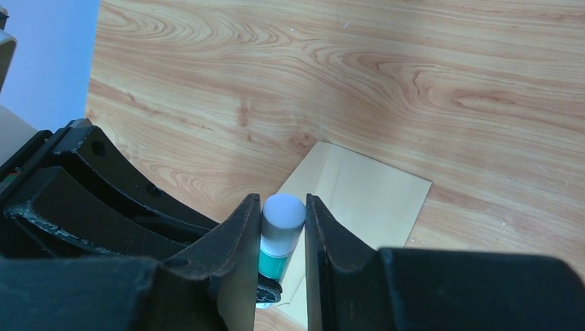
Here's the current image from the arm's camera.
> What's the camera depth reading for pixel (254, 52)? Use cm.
Roughly 39.6cm
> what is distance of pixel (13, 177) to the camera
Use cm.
Roughly 11.2cm
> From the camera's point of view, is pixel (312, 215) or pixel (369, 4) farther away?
Pixel (369, 4)
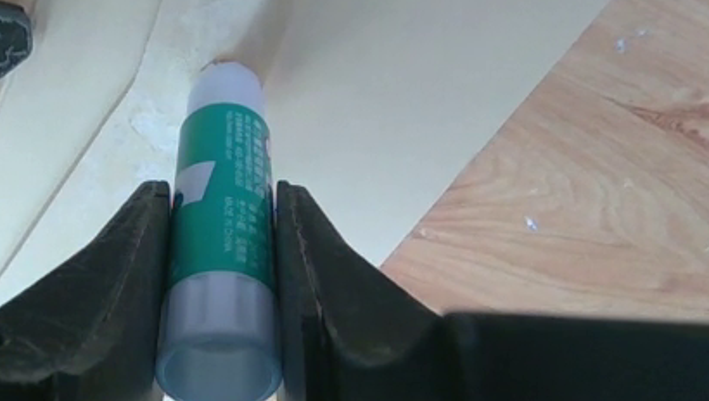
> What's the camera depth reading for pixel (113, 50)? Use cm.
Roughly 16.6cm
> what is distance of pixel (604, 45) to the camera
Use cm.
Roughly 17.3cm
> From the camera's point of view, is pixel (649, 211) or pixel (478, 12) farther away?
Pixel (649, 211)
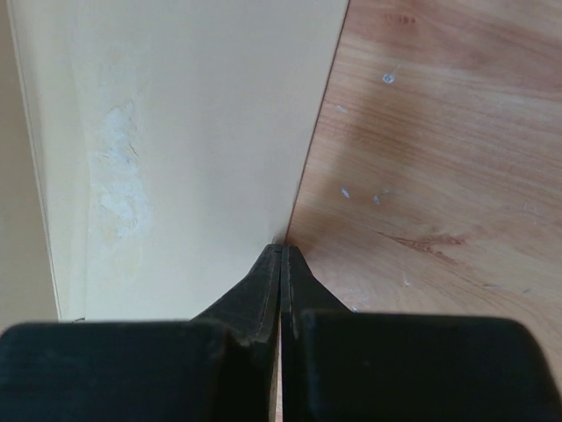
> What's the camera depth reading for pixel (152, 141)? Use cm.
Roughly 13.9cm
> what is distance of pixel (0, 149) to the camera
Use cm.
Roughly 14.3cm
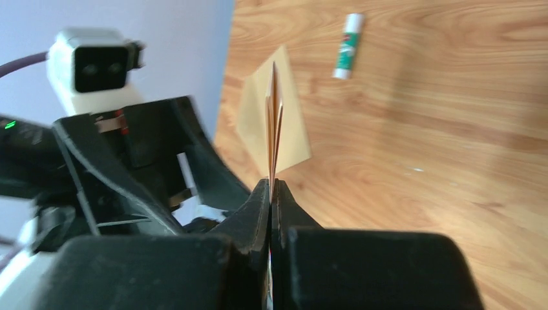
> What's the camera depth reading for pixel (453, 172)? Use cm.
Roughly 28.5cm
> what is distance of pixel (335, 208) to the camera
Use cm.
Roughly 41.1cm
